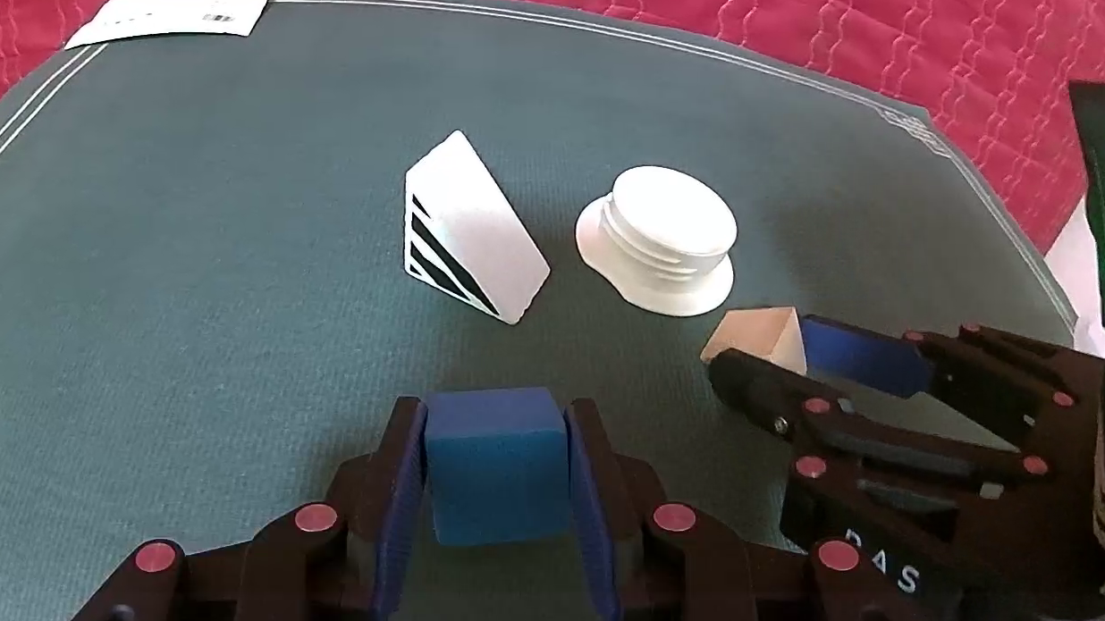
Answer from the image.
1. Is the white wedge less than 1.7 centimeters wide from edge to edge? True or false?
false
2. What is the camera-frame offset (left/right, up/down, forward/back) of the blue cube near [493, 465] relative to the printed paper near [181, 9]? (Unit: cm) No need to be exact.
right: 22 centimeters, then down: 22 centimeters, then back: 20 centimeters
3. In the image, going from the white wedge to the blue cube near [493, 465], is the direction up or down?
down
4. To end up at the white wedge, does the printed paper near [181, 9] have to move farther from the camera or closer to it?
closer
5. Which horizontal direction does the white wedge take toward the printed paper near [181, 9] in this image, right or left?
left
